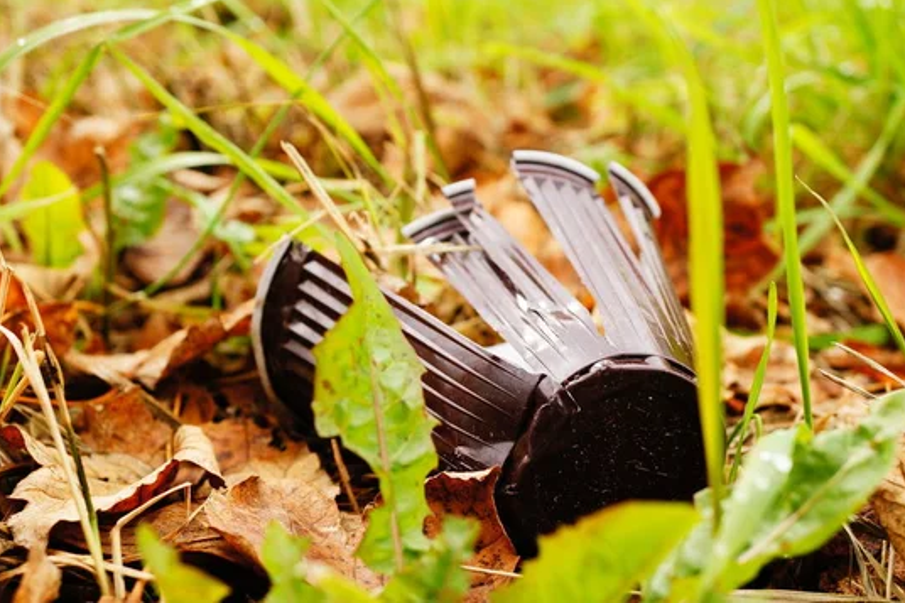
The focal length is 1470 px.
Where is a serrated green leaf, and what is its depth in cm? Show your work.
Position in the image: (377, 416)
Opposite edges: (343, 237), (404, 564)
Span in pixels = √((404 − 343)² + (564 − 237)²) = 333 px
Real span ≈ 6.7 cm
Distance from the camera = focal length × real span ÷ span in pixels = 1470 × 6.7 ÷ 333 = 29.6 cm
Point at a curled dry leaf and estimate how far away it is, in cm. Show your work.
Position in the image: (102, 482)
Opposite edges: (10, 497), (215, 458)
Span in pixels = √((215 − 10)² + (497 − 458)²) = 209 px
Real span ≈ 4.7 cm
Distance from the camera = focal length × real span ÷ span in pixels = 1470 × 4.7 ÷ 209 = 33.1 cm
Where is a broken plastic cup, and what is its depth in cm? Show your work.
Position in the image: (564, 367)
Opposite edges: (267, 269), (696, 404)
Span in pixels = √((696 − 267)² + (404 − 269)²) = 450 px
Real span ≈ 10.0 cm
Distance from the camera = focal length × real span ÷ span in pixels = 1470 × 10.0 ÷ 450 = 32.7 cm
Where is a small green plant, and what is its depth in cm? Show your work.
Position in the image: (53, 217)
Opposite edges: (44, 161), (59, 266)
Span in pixels = √((59 − 44)² + (266 − 161)²) = 106 px
Real span ≈ 3.3 cm
Distance from the camera = focal length × real span ÷ span in pixels = 1470 × 3.3 ÷ 106 = 45.8 cm
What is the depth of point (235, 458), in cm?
37.5
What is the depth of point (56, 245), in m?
0.46
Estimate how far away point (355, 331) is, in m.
0.29
